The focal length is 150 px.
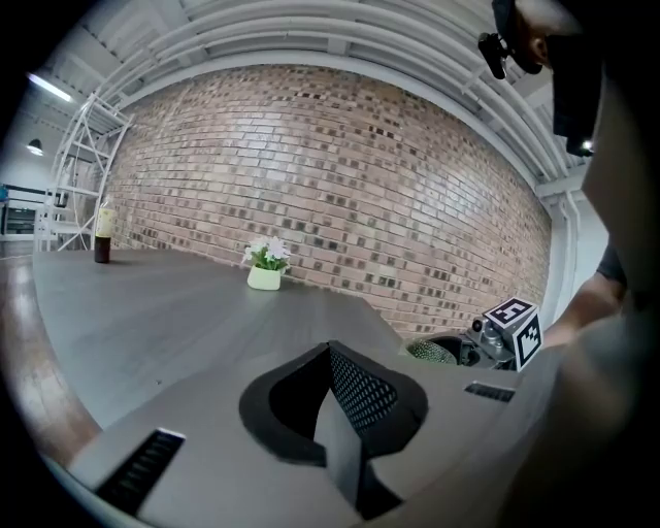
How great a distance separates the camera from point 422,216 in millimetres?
845

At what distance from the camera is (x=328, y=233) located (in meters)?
0.814

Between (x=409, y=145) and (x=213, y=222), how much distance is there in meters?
1.303

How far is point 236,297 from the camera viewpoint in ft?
1.391

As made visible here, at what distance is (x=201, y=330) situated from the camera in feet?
0.743

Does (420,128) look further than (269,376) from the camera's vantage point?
Yes

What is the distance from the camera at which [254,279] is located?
548 mm

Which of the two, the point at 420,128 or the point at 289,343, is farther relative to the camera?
the point at 420,128

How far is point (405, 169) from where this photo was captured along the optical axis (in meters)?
0.819

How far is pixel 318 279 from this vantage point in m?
0.827

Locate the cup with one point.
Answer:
(432, 354)

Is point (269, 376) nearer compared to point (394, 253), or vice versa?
point (269, 376)

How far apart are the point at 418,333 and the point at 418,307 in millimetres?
189

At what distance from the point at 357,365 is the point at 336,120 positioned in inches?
46.01

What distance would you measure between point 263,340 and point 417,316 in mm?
943

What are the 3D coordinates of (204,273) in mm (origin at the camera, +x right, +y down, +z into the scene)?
(-498, 48, 524)

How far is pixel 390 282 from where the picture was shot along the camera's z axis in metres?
0.856

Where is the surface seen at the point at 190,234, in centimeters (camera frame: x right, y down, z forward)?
(-84.9, -16.6, 75.7)
